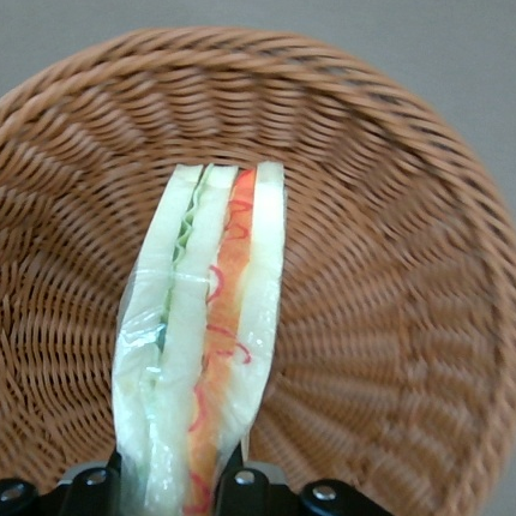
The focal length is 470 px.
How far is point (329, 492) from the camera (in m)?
0.11
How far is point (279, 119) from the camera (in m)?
0.21
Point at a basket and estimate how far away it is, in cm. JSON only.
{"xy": [396, 298], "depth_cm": 24.7}
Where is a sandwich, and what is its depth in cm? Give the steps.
Location: (204, 321)
Endpoints: (114, 358), (268, 375)
Span in pixels = √((268 − 114)² + (375 − 358)²) = 155 px
True span ≈ 4.8 cm
Depth = focal length × true span ÷ span in pixels = 470 × 4.8 ÷ 155 = 14.6 cm
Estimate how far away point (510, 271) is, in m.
0.20
